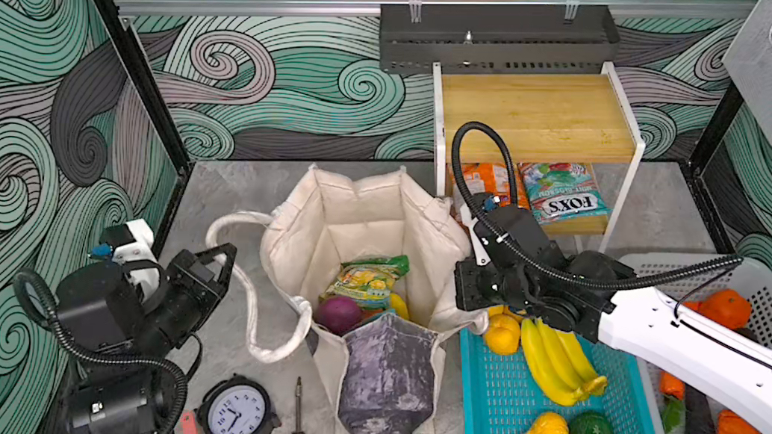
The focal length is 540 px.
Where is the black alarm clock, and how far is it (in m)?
(234, 414), 0.846 m
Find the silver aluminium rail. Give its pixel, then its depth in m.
(720, 7), 0.965 m
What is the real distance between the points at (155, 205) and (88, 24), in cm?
38.8
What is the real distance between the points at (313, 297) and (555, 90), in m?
0.529
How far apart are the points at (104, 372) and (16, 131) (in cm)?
45.8
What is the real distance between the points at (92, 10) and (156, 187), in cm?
37.7
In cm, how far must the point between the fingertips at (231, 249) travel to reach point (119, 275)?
19.6
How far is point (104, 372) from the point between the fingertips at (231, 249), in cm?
22.2
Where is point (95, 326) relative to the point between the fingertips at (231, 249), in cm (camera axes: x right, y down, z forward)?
-4.6, 5.2, -21.5
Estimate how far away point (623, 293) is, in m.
0.527
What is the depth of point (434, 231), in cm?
80.3
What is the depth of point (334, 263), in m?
1.002
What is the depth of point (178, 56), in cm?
106.8
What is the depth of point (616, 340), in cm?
52.6
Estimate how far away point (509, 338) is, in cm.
90.0
